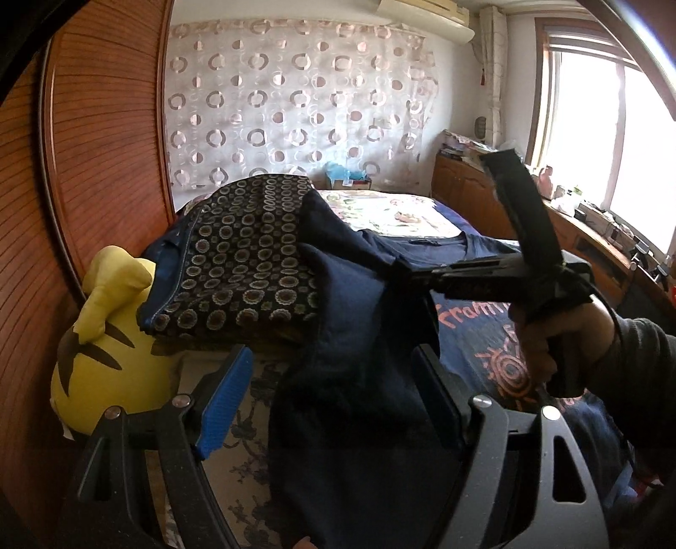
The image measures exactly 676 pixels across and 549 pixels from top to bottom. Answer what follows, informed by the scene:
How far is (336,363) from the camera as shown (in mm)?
162

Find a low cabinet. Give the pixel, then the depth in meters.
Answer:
[486,190], 1.543 meters

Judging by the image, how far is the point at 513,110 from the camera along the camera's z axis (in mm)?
1388

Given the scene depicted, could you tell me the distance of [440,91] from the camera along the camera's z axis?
1.627 meters

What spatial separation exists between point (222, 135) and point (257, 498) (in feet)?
6.820

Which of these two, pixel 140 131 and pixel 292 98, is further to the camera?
pixel 292 98

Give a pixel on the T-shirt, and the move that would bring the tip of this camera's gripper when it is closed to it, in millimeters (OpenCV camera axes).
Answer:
(347, 304), offset (12, -20, 58)

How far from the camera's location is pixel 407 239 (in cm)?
39.9

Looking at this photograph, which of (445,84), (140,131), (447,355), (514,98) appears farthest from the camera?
(445,84)

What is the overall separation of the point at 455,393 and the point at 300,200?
0.993ft

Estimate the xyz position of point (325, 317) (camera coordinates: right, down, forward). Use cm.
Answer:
(-0.4, 2.3, 17.6)

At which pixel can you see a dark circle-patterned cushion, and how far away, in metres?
(245, 254), 0.243 metres

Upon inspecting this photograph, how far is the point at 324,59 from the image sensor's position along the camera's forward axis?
1391 mm

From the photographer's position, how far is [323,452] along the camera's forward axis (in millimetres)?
134

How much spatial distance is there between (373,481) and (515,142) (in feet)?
7.785

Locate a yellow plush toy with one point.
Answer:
(106, 338)

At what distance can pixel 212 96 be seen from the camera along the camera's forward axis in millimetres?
1394

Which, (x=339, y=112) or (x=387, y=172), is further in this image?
(x=387, y=172)

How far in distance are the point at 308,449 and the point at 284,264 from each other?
0.507ft

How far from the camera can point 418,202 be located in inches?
55.39

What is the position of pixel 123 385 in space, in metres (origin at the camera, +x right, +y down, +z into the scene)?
(-0.295, 0.145, 0.261)
